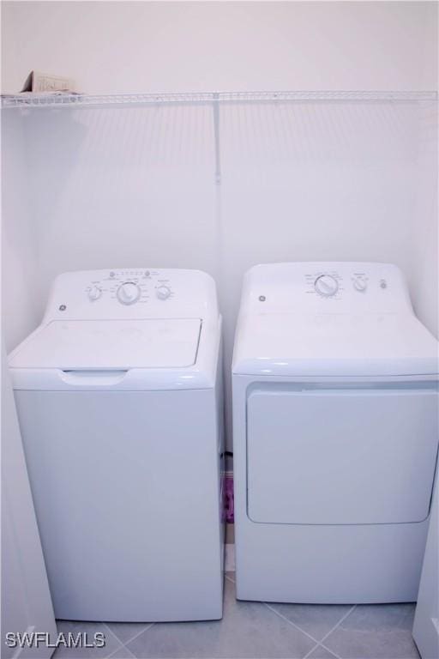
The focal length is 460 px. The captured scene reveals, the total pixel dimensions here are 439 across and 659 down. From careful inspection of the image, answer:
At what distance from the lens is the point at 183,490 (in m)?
1.40

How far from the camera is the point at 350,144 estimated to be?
1.84 meters

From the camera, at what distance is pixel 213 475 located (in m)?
1.39

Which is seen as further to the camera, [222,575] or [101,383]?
[222,575]

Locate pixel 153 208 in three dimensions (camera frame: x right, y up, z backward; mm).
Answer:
(-278, 504, -1929)

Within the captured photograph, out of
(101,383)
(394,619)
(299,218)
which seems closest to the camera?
(101,383)

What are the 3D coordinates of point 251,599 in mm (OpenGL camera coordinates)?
(115, -965, -1651)

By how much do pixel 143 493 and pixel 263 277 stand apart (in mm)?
900

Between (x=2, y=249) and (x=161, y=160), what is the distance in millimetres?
709

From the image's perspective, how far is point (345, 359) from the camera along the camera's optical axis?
134cm

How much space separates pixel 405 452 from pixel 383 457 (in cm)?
7

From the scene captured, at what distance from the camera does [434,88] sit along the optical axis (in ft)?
5.49

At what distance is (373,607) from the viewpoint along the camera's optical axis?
165 centimetres

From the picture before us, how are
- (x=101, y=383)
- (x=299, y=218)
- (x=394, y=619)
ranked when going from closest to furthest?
1. (x=101, y=383)
2. (x=394, y=619)
3. (x=299, y=218)

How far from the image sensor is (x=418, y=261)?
1.85 metres

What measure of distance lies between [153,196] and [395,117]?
3.31ft

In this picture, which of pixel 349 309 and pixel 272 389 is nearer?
pixel 272 389

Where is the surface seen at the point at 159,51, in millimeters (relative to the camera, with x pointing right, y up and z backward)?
(-230, 1056, -1756)

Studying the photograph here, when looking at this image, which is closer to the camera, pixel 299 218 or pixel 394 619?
pixel 394 619

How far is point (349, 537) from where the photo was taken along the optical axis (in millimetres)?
1532

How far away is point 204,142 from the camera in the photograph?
1.84 metres

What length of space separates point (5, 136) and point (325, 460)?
5.32 ft

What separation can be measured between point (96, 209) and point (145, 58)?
1.99ft
